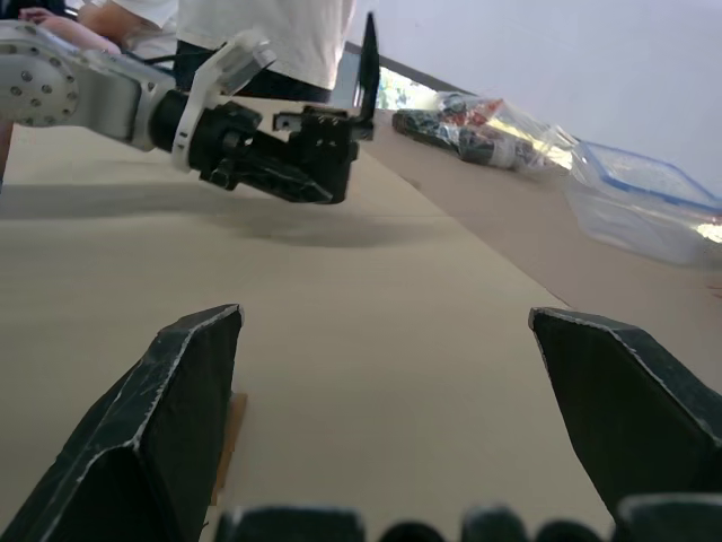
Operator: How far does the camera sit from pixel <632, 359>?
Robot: About 70mm
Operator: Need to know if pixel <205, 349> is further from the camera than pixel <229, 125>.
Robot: No
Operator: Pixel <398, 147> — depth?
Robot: About 663mm
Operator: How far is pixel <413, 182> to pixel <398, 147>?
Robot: About 144mm
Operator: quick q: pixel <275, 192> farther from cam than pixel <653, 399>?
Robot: Yes
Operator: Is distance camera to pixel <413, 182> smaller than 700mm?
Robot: Yes
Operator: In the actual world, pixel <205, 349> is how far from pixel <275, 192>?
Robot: About 286mm
